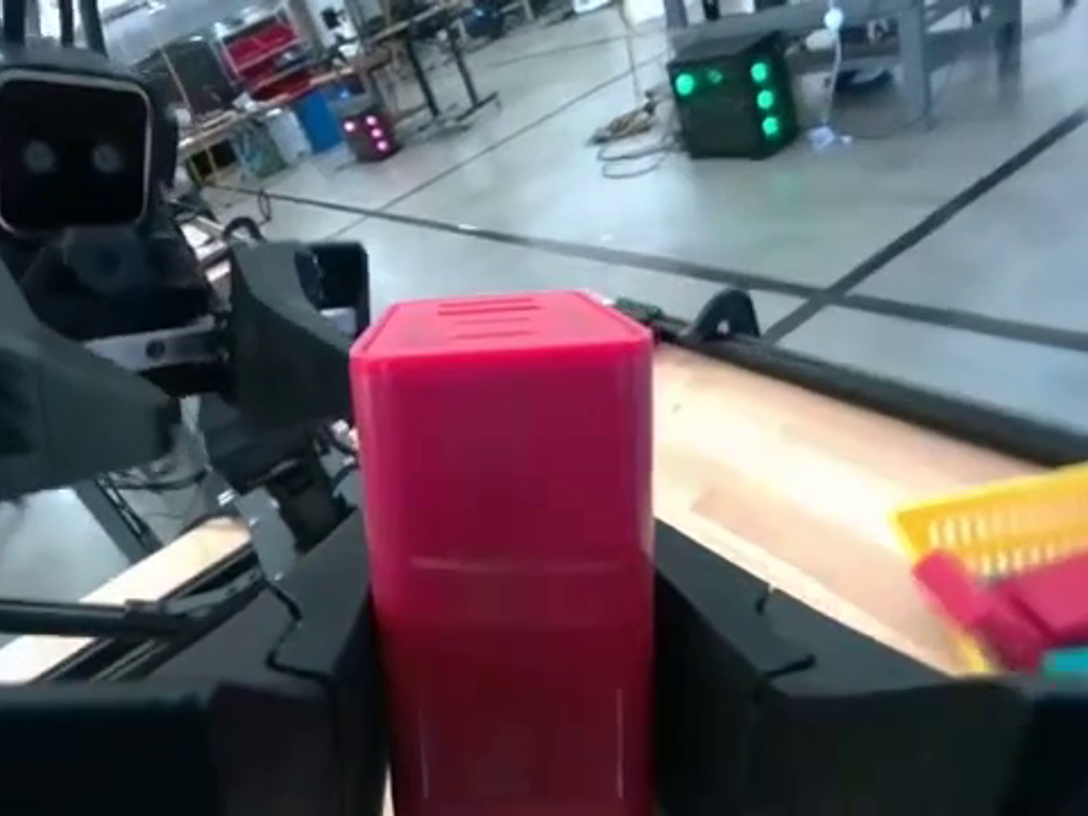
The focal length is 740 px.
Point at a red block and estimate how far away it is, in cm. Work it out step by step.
Pixel: (502, 381)
Edge pixels: (370, 557), (651, 553)
Size in the image = sqrt((651 - 370)^2 + (557 - 553)^2) = 281 px
Real size ≈ 2.7 cm
Distance = focal length * real size / size in the image = 740 * 2.7 / 281 = 7.1 cm
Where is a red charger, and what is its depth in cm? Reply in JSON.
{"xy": [980, 610], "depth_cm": 31.9}
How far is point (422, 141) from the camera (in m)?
6.25
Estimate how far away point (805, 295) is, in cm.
224.8
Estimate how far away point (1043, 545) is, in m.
0.37
